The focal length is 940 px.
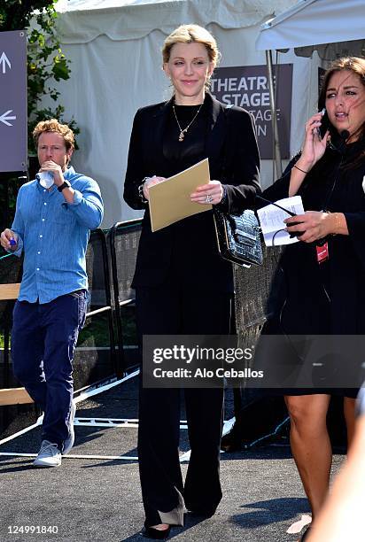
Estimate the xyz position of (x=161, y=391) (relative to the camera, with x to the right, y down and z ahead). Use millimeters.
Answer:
(-90, 524, 4090)

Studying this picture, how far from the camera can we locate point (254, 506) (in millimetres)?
4520

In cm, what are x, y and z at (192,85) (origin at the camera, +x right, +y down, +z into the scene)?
(4, -81, 410)

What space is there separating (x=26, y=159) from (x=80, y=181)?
52cm

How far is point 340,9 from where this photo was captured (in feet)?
26.3

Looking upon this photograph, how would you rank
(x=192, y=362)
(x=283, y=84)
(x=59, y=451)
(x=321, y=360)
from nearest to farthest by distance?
(x=321, y=360) < (x=192, y=362) < (x=59, y=451) < (x=283, y=84)

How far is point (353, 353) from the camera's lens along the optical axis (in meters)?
3.60

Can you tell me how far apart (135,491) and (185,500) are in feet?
2.21

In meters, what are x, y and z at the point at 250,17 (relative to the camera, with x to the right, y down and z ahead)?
(0.76, -2.85, 10.59)

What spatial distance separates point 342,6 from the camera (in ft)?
26.2

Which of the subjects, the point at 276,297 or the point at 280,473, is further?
the point at 280,473

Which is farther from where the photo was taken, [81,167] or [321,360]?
[81,167]

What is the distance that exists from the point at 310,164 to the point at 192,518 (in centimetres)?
168

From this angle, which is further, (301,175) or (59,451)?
(59,451)

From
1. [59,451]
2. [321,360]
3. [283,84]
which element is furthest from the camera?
[283,84]

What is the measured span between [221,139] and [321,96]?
0.48m

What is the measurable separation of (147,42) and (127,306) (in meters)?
4.06

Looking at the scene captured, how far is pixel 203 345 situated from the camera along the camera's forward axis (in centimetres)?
418

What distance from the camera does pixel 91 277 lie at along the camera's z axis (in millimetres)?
7723

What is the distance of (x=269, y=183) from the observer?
35.3 feet

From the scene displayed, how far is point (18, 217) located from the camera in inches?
235

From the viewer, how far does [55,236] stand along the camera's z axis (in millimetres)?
5797

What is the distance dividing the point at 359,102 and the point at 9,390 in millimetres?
3587
